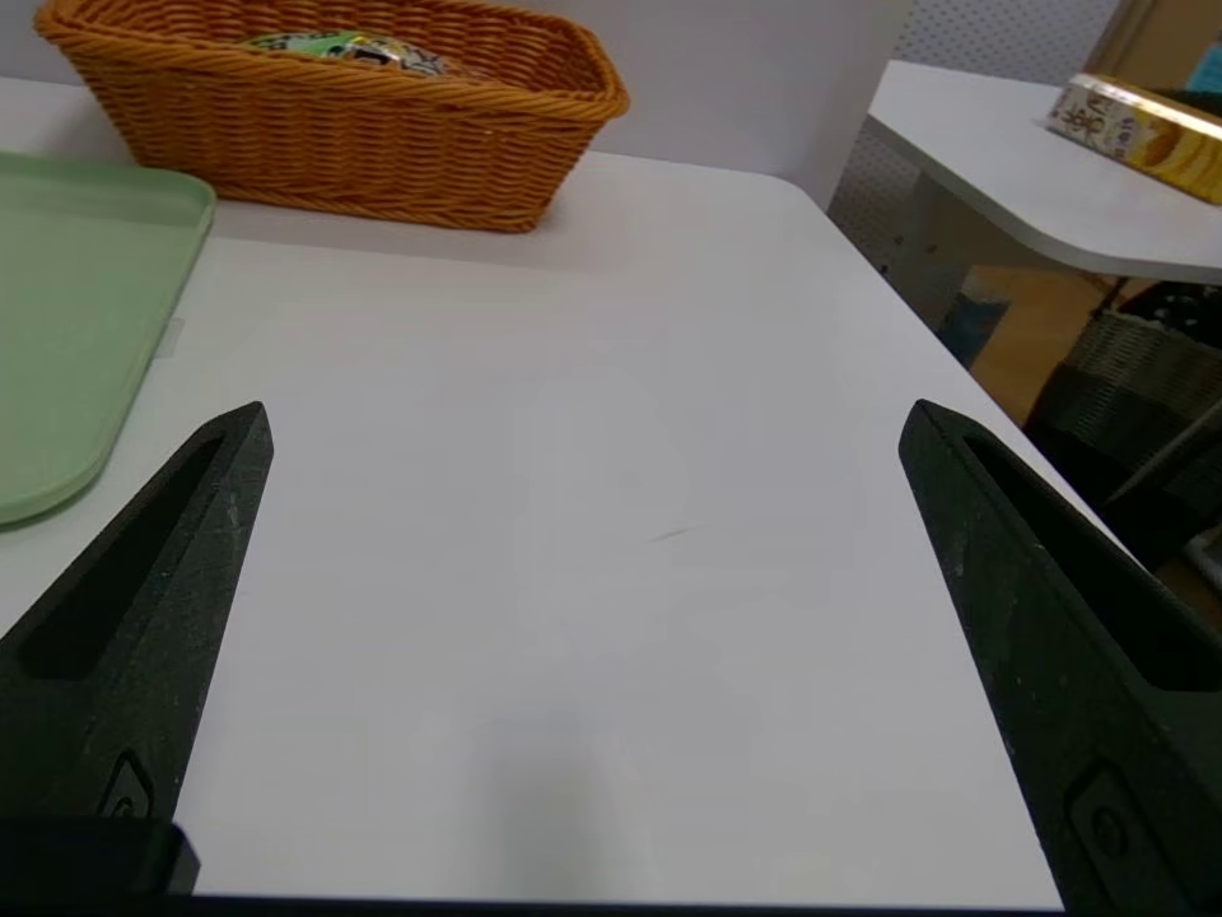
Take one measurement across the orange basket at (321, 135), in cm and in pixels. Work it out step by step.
Actual size ≈ 25.6 cm
Edges: (88, 84), (602, 124)
Apparent size = sqrt((602 - 88)^2 + (124 - 84)^2) = 516 px
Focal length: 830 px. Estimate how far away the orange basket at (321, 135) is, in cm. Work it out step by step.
Depth = focal length * actual size / apparent size = 830 * 25.6 / 516 = 41.2 cm
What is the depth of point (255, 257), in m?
0.417
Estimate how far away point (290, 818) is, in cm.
20.3
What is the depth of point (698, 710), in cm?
24.8
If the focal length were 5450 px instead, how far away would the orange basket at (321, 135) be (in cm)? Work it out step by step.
Depth = focal length * actual size / apparent size = 5450 * 25.6 / 516 = 270.4 cm
